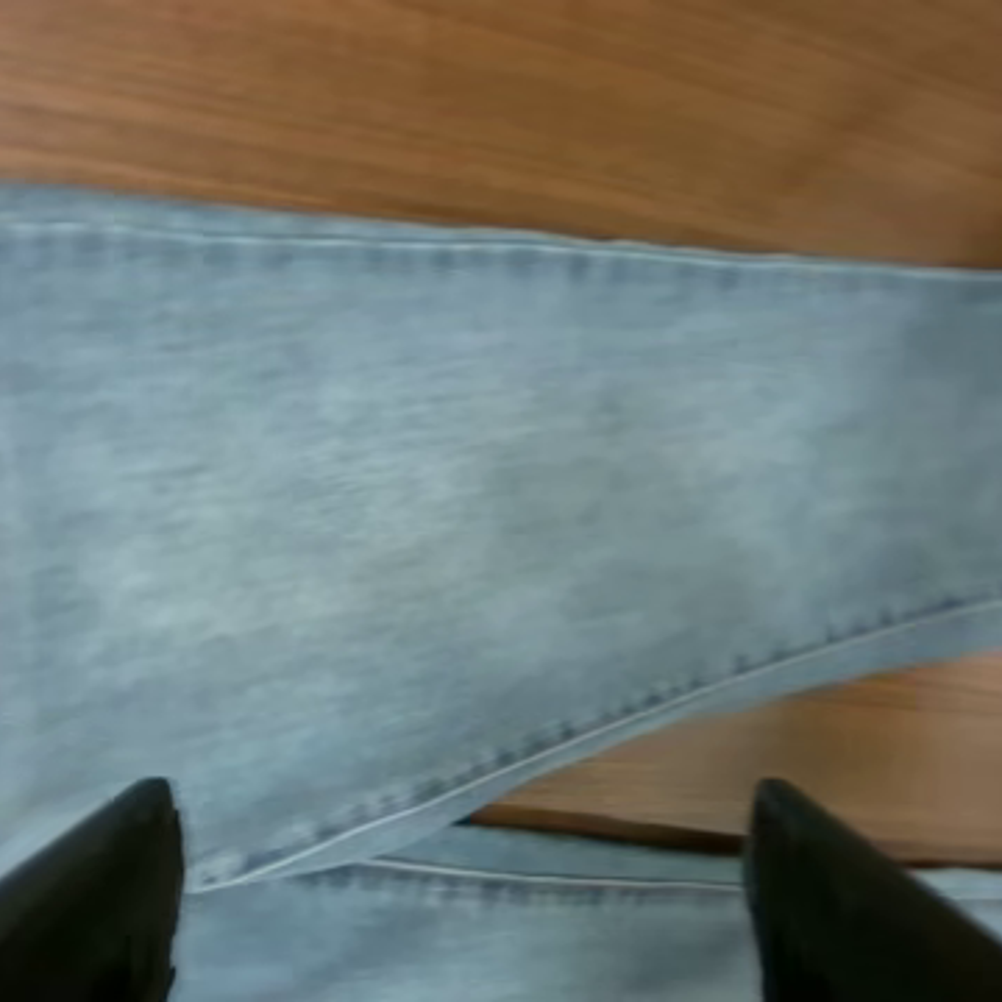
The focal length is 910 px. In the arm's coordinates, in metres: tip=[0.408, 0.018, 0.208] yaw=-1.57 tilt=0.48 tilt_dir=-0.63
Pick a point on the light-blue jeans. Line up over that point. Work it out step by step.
Light-blue jeans: at (307, 513)
Spot straight below the gripper: (281, 555)
Gap right in the image ≈ 0.008 m
Gap up in the image ≈ 0.014 m
Image right, in the arm's axes = (cos(yaw), sin(yaw)) = (cos(-1.57), sin(-1.57)) = (0.001, -1.000)
Image up, in the arm's axes = (-sin(yaw), cos(yaw)) = (1.000, 0.001)
Move = gap right × image right + gap up × image up = 0.008 × (0.001, -1.000) + 0.014 × (1.000, 0.001) = (0.014, -0.008) m
Goal = tip + move = (0.408, 0.018) + (0.014, -0.008) = (0.422, 0.010) m
Length of the move = √(0.014² + (-0.008)²) = 0.016 m
Lined up before moving (within 0.02 m)? 0.016 < 0.02, so yes
